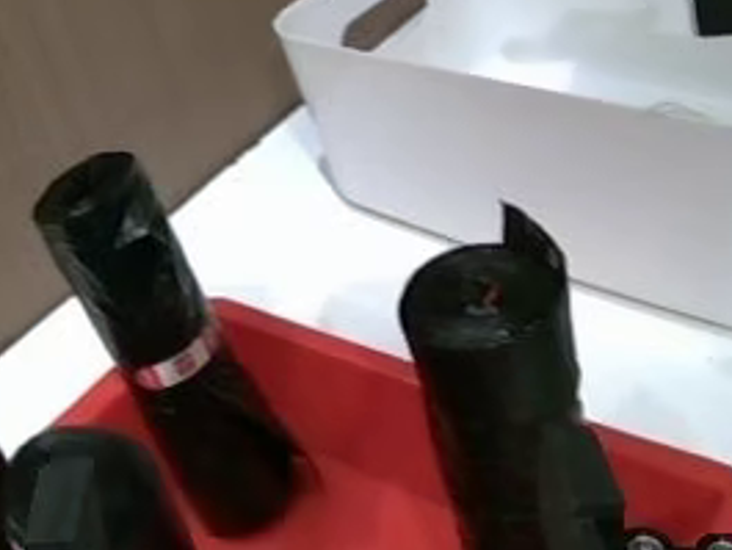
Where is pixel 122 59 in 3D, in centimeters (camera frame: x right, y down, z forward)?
(-14.1, -12.4, 61.2)

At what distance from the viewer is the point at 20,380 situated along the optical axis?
1.905 feet

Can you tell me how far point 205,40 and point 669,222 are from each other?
0.312 meters

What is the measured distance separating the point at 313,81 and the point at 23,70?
155 mm

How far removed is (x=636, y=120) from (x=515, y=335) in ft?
0.681

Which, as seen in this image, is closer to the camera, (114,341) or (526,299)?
(526,299)

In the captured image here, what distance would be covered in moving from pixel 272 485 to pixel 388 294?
0.503ft

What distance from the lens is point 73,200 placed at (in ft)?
1.241

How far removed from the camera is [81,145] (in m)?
0.605

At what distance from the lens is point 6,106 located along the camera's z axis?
55.7cm

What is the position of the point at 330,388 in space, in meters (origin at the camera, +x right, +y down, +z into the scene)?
(-0.015, 0.044, 0.449)

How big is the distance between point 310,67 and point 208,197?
0.145m

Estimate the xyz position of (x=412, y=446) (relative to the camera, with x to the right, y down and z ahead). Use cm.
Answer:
(1.7, 6.5, 43.8)

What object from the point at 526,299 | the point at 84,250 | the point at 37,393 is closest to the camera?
the point at 526,299

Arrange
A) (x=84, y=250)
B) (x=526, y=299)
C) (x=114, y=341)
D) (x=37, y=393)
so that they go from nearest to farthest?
(x=526, y=299) < (x=84, y=250) < (x=114, y=341) < (x=37, y=393)

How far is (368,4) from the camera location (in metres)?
0.635

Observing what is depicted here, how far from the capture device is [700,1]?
1.080 feet

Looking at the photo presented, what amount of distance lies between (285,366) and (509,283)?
0.589 feet

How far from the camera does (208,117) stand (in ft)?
2.227

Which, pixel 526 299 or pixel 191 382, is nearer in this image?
pixel 526 299

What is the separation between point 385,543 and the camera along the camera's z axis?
0.445 meters

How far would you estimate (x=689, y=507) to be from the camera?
0.366 m
